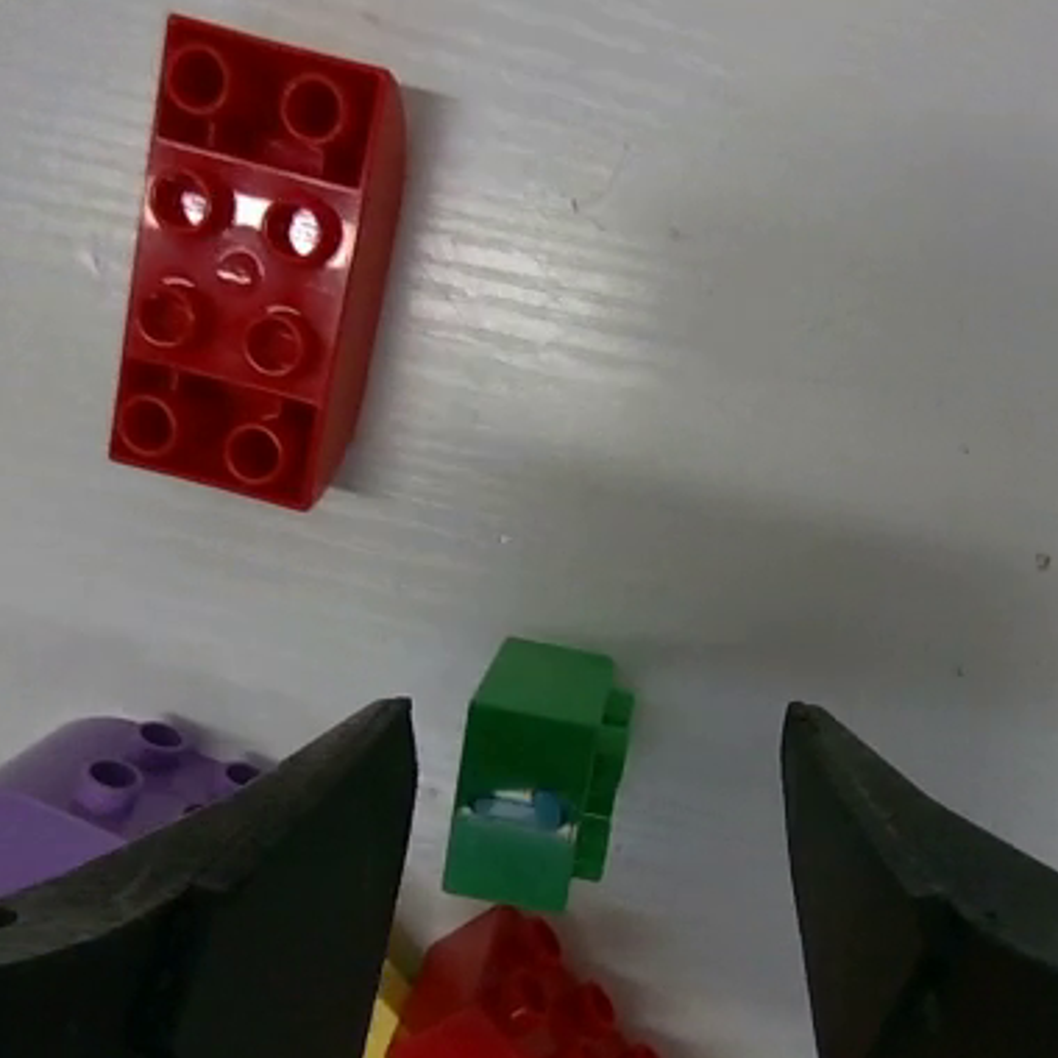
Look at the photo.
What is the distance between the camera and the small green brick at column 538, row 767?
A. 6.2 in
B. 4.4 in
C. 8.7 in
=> A
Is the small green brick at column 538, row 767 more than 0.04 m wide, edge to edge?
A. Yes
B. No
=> B
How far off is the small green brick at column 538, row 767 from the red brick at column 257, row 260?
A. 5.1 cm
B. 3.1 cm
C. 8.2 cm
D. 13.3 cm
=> C
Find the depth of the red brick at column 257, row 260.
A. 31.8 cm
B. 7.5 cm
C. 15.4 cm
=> C
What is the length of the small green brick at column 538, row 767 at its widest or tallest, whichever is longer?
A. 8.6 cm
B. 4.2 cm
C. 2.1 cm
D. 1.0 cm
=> B
